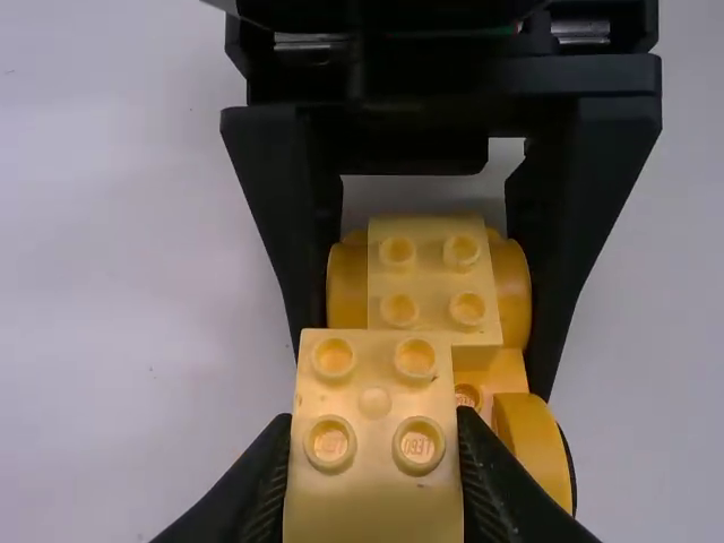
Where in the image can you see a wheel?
(572, 477)

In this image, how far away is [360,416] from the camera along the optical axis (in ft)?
0.273

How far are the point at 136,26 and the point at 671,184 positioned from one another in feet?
0.929

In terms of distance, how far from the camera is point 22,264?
165 millimetres

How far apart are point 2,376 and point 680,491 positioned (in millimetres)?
206

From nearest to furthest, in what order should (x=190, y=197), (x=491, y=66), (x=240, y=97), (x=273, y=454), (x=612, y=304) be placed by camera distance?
(x=273, y=454) → (x=491, y=66) → (x=612, y=304) → (x=190, y=197) → (x=240, y=97)

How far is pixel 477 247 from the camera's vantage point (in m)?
0.108

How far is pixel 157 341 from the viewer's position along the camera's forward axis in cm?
14.7

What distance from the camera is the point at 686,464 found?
121 mm

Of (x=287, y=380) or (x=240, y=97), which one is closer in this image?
(x=287, y=380)

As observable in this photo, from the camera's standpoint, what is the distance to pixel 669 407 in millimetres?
129

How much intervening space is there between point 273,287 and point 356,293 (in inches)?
2.13

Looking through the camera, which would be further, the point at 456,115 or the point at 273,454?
the point at 456,115

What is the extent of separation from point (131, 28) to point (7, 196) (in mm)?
124

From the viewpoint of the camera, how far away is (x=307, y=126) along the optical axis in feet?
0.329

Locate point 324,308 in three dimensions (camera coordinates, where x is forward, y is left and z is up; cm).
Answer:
(11.6, 1.2, -0.8)

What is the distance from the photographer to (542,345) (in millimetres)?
111

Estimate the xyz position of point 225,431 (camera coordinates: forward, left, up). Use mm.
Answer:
(131, 43, -46)
